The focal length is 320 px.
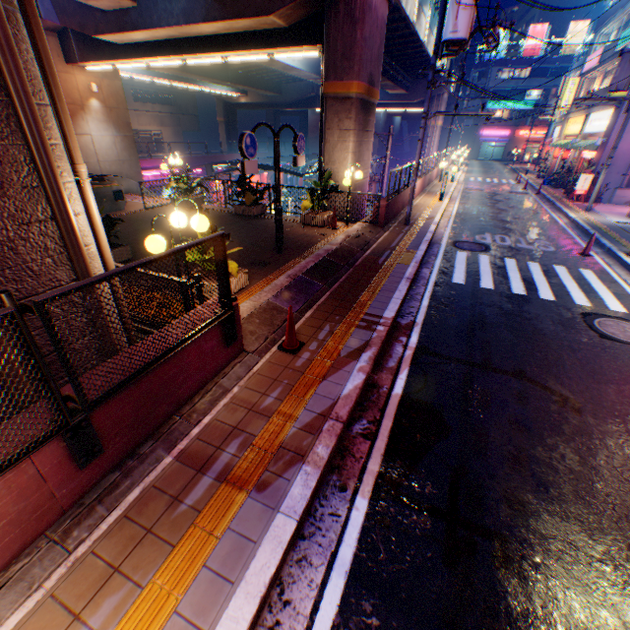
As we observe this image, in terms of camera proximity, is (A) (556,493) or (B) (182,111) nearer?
(A) (556,493)

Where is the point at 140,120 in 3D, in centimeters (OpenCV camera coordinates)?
(-2635, -2932, 4750)

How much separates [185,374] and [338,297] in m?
4.21

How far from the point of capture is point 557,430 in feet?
14.8

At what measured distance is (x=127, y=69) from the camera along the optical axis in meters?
28.8

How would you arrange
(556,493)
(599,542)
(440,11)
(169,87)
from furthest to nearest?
(169,87), (440,11), (556,493), (599,542)

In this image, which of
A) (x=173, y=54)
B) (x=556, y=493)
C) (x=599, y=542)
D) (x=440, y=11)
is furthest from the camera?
(x=173, y=54)

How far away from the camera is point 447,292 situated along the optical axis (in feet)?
27.8

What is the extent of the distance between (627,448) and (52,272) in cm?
786

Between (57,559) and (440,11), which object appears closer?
(57,559)

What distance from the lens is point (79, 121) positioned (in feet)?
61.0

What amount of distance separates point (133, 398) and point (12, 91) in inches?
127

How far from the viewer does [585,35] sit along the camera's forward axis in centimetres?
5062

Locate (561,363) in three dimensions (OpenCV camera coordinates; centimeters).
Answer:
(461, 91, 589)

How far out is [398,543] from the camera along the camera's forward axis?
10.5 feet

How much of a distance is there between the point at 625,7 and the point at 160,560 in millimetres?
37753

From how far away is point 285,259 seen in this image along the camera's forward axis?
9.28 m

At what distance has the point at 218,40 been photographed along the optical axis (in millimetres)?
13672

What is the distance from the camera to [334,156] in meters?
13.1

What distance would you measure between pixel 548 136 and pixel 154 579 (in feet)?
217

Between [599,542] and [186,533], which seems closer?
[186,533]

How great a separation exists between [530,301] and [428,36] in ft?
86.8

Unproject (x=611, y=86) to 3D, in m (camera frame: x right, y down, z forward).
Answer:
(14.35, -11.06, 15.23)
